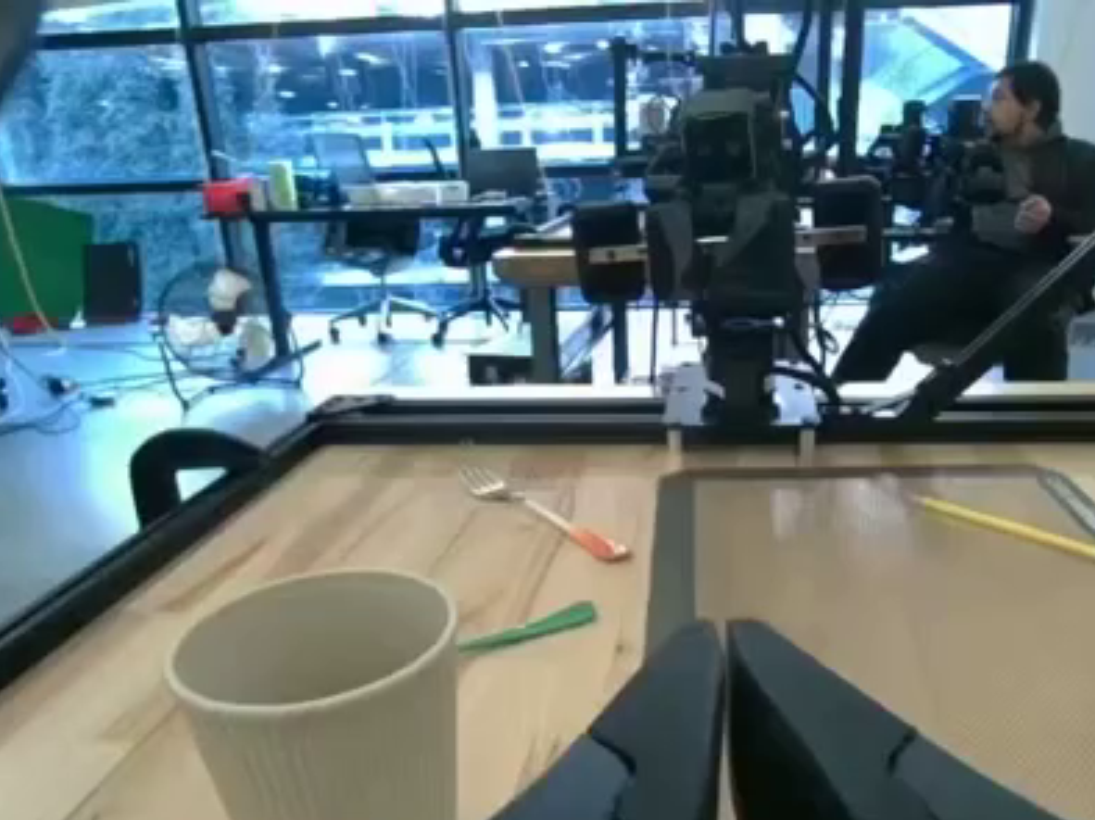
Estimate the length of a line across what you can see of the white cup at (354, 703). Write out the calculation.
Real size ≈ 7.4 cm
Edge pixels: (181, 701), (453, 705)
Size in the image = √((453 − 181)² + (705 − 701)²) = 272 px
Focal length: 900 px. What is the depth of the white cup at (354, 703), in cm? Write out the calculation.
Depth = focal length × real size / size in the image = 900 × 7.4 / 272 = 24.5 cm
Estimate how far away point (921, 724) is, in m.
0.389
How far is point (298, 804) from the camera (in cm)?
24.8
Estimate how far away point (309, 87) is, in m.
3.968
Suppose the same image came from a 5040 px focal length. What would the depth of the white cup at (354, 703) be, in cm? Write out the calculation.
Depth = focal length × real size / size in the image = 5040 × 7.4 / 272 = 137.1 cm
